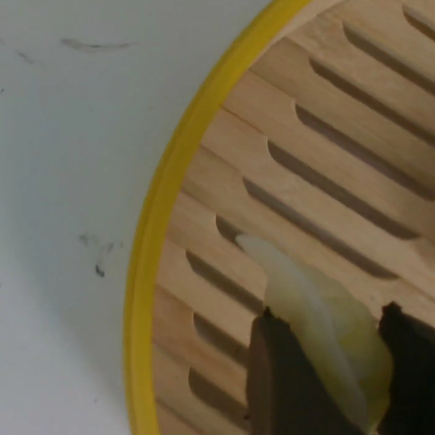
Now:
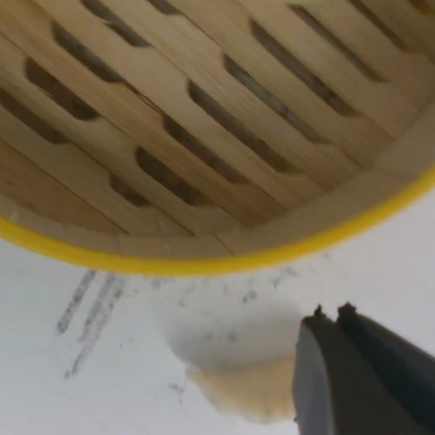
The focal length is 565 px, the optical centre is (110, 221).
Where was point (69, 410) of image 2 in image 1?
out of view
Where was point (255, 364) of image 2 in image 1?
out of view
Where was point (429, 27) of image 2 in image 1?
out of view
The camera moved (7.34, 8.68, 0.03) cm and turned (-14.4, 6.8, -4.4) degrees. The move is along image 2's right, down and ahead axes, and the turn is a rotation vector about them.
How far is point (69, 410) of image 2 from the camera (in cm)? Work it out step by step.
In image 1: out of view, so can't triangulate
Depth by eye ≈ 25.2 cm
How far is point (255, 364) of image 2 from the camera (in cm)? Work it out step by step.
In image 1: out of view, so can't triangulate
Depth by eye ≈ 25.1 cm
